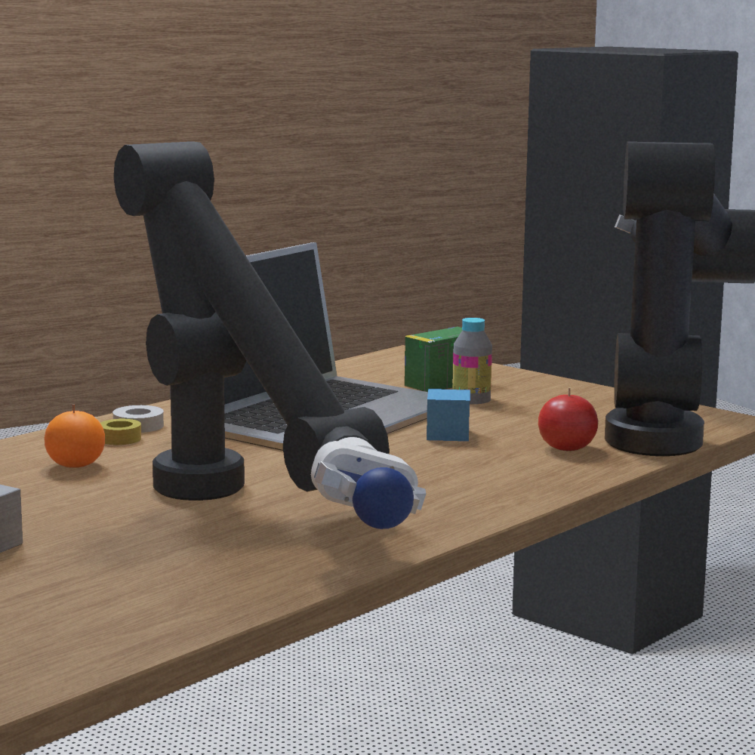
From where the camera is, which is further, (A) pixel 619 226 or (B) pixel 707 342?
(B) pixel 707 342

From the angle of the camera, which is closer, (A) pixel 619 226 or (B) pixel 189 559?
(B) pixel 189 559

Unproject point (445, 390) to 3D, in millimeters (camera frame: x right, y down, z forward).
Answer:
(86, 17, 1985)

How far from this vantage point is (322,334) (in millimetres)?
2204

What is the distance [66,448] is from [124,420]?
0.169 meters

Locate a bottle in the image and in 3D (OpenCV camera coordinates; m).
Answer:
[473, 361], at (0.128, -0.022, 2.114)

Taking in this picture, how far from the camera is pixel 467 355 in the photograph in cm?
211.4

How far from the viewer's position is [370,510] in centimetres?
143.3

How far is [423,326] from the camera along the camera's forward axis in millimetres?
5691

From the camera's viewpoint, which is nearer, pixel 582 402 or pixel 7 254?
pixel 582 402

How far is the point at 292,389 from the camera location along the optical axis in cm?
164.5

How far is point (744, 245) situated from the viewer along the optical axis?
1926 mm

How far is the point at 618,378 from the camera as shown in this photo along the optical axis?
189.1 centimetres

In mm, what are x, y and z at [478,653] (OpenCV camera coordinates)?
(211, 578, 3318)

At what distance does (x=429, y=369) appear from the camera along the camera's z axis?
7.148 feet

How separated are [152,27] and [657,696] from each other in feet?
9.197

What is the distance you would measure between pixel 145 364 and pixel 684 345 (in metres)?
3.464

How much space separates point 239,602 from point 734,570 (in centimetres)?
259.3
